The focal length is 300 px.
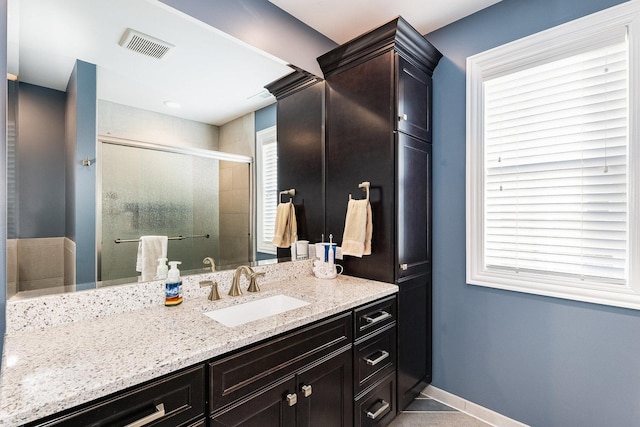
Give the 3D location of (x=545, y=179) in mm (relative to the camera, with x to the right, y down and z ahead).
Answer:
(1285, -194, 1694)

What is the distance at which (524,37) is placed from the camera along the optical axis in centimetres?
174

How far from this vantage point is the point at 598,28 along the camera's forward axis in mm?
1509

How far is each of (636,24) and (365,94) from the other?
4.33ft

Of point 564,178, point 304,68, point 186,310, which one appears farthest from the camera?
point 304,68

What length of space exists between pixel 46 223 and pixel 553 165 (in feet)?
8.05

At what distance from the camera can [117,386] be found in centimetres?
77

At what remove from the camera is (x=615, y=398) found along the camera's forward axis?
1481mm

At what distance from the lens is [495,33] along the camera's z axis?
185cm

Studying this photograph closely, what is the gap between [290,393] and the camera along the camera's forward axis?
117 centimetres

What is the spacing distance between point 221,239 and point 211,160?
45 cm

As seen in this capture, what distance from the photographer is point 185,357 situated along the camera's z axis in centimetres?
89

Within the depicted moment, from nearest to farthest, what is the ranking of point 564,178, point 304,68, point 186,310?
point 186,310 < point 564,178 < point 304,68

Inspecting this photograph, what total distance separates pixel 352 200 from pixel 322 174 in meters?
0.35

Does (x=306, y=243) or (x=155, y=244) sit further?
(x=306, y=243)

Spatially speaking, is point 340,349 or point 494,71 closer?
point 340,349

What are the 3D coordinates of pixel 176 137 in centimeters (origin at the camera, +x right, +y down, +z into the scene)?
(-75, -40, 155)

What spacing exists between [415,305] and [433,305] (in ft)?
0.79

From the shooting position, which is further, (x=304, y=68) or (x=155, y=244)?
(x=304, y=68)

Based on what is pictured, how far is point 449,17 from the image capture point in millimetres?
1970

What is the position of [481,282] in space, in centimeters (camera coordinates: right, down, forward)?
(103, 44, 189)

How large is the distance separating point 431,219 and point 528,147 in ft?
2.33

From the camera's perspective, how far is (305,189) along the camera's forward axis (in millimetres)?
2107
